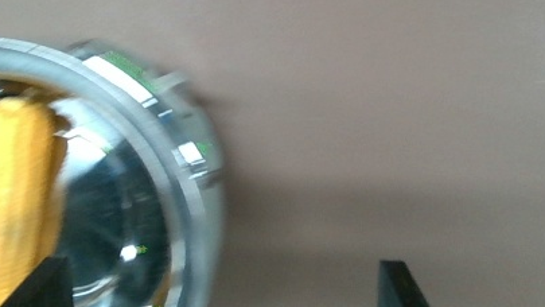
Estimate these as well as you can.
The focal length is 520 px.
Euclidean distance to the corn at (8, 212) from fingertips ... 200 mm.
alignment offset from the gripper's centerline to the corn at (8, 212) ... 139 mm left, then 33 mm down.
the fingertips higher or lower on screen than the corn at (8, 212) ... Lower.
